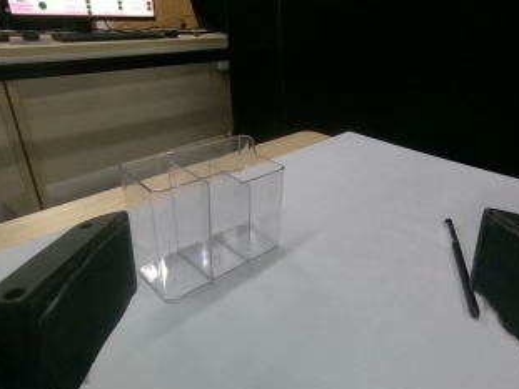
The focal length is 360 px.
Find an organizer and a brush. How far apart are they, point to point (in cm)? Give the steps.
Organizer: at (201, 214), depth: about 27.4 cm
Brush: at (461, 266), depth: about 33.8 cm
Offset in the image plane: about 23.8 cm
Depth offset = 33.8 - 27.4 = 6.4 cm
Straight-line distance = sqrt(offset in the image plane^2 + depth offset^2) = sqrt(23.8^2 + 6.4^2) = 24.6 cm
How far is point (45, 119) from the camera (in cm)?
131.5
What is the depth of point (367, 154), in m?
0.603
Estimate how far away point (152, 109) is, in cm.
163.8
